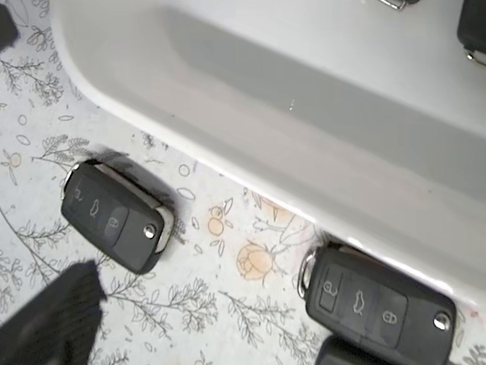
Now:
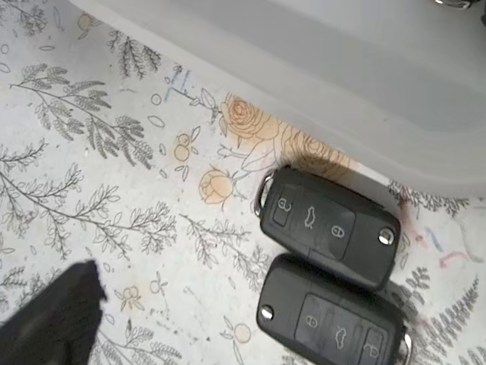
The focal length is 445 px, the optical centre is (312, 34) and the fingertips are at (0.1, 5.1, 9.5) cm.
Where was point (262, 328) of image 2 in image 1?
out of view
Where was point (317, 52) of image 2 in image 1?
[351, 117]
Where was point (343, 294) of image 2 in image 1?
out of view
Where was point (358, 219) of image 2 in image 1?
[411, 304]
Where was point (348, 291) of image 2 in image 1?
out of view
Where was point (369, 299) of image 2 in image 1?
out of view
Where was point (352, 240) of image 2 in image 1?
[405, 327]
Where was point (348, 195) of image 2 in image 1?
[396, 276]
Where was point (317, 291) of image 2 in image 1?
out of view
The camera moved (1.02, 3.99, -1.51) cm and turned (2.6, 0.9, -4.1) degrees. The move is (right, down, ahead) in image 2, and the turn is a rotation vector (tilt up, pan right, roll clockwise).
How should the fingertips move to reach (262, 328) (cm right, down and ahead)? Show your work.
Match in image 1: out of view, so can't triangulate
Depth by eye: about 20.2 cm
Right of the camera: about -2.3 cm
Down from the camera: about 12.4 cm
Offset = (right, down, depth) - fingertips = (-2.3, 12.4, 20.2) - (0.1, 5.1, 9.5) = (-2.4, 7.3, 10.7) cm
Would closing now pinch that exact spot? no
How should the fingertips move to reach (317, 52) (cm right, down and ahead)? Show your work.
Match in image 1: (351, 117)
Lens distortion: small
With the camera's turn undone = (351, 117) rotated by (-2.6, -0.9, 4.1) degrees = (338, 140)
Parallax in y = 140 - 52 = 88 px
Pixels from centre = 140 - 34 = 106 px
Depth = (focal length * move down - pixels from centre * move ahead) / parallax = (445 * 3.99 - 106 * (-1.51)) / 88 = (1775.55 - (-160.06)) / 88 = 1935.61 / 88 = 22.0 cm
Right of the camera = (x - centre x) * depth / focal length = (317 - 312) * 22.0 / 445 = 0.2 cm
Down from the camera = (y - centre y) * depth / focal length = (52 - 34) * 22.0 / 445 = 0.9 cm
Offset = (right, down, depth) - fingertips = (0.2, 0.9, 22.0) - (0.1, 5.1, 9.5) = (0.1, -4.2, 12.5) cm
Would closing now pinch that exact spot? no
